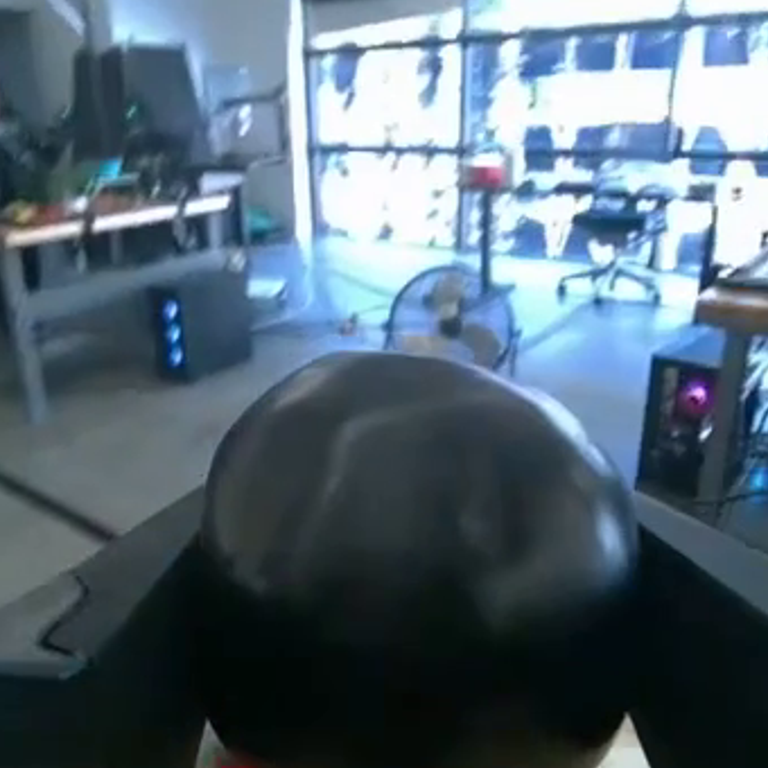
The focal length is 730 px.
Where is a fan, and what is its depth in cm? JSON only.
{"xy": [450, 321], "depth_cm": 324.3}
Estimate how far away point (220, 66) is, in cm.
420.5
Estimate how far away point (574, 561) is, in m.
0.067
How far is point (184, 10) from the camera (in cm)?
455.0
